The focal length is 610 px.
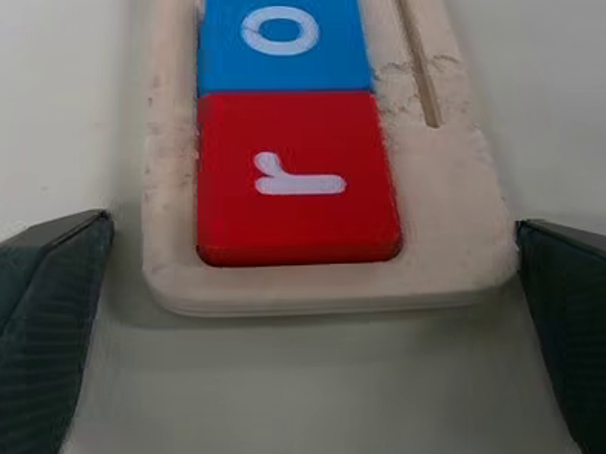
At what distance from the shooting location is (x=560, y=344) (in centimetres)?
8.7

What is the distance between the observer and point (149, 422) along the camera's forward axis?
0.304 feet

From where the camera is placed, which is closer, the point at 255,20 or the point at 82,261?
the point at 82,261

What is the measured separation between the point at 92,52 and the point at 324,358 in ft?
0.276

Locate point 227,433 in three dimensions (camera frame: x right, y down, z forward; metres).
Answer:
(-0.012, 0.032, 0.093)

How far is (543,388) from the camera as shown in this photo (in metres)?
0.100

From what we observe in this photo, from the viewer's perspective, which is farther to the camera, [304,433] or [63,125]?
[63,125]

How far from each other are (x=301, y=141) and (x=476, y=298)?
38 millimetres

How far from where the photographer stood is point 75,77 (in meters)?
0.127

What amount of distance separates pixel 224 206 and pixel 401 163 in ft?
0.108

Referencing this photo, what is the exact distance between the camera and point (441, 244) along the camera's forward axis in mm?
99

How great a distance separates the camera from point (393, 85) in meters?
0.115

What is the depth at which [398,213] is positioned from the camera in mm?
101

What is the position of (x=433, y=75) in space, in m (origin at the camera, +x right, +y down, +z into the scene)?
(0.025, -0.029, 0.117)

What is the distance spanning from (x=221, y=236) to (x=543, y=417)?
58 mm

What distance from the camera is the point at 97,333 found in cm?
10.0

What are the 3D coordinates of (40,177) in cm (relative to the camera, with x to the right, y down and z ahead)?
(-5.1, -1.0, 11.4)

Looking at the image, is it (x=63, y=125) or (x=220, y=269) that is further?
(x=63, y=125)

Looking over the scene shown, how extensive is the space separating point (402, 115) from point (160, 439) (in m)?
0.069

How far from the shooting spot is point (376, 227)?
0.093 m
